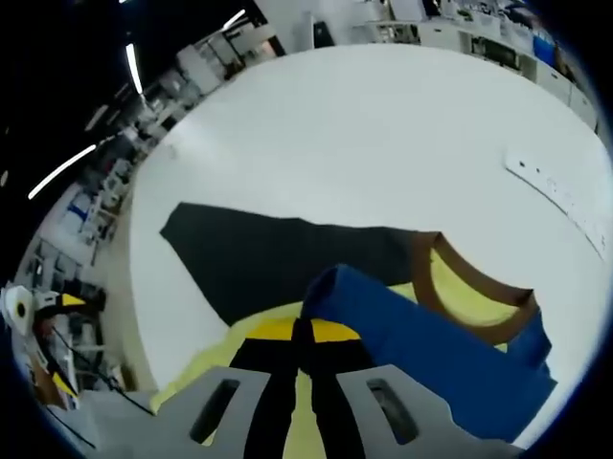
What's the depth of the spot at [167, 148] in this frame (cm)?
Maybe 80.7 cm.
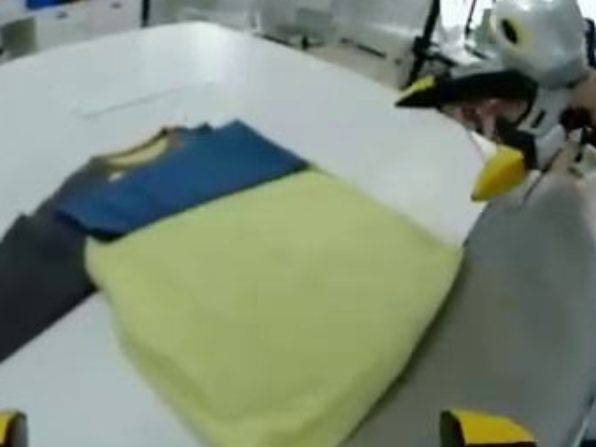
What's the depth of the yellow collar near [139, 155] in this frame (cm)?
Maybe 47.0 cm.
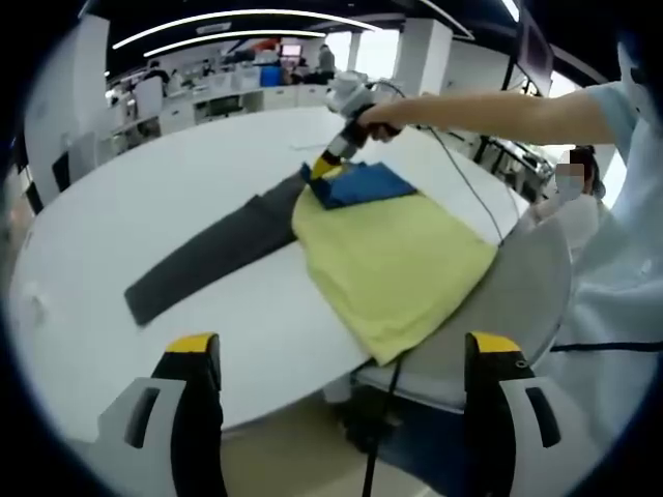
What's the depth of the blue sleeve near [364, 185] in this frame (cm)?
Maybe 49.8 cm.
